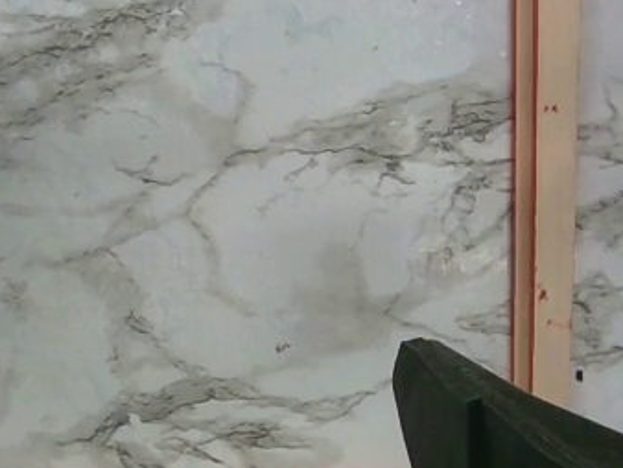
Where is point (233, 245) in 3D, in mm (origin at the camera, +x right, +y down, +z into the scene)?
(-36, 6, 326)

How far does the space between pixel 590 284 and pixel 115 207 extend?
0.697 ft

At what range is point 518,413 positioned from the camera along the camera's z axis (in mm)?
102

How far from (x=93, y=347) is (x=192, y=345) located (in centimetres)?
4.9

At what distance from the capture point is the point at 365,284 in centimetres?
33.0

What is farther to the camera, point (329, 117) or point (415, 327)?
point (415, 327)

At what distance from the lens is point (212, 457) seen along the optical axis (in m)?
0.350

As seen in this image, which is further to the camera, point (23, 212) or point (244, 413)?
point (244, 413)

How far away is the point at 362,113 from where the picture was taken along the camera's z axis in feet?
1.028

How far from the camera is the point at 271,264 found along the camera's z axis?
1.077 ft

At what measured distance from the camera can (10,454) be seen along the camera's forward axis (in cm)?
35.1

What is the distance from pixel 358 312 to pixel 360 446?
0.068 meters

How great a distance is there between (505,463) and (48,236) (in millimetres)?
273

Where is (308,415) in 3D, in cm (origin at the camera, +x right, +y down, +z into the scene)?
(-0.2, 8.7, 34.5)

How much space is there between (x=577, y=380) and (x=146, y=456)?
20.7 cm

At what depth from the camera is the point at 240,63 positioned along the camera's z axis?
308mm

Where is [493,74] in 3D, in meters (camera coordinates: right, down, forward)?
(0.073, -0.065, 0.310)

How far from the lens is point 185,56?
1.010 ft

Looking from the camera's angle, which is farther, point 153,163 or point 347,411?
point 347,411

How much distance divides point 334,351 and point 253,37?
5.68 inches

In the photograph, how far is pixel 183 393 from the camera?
0.343 metres
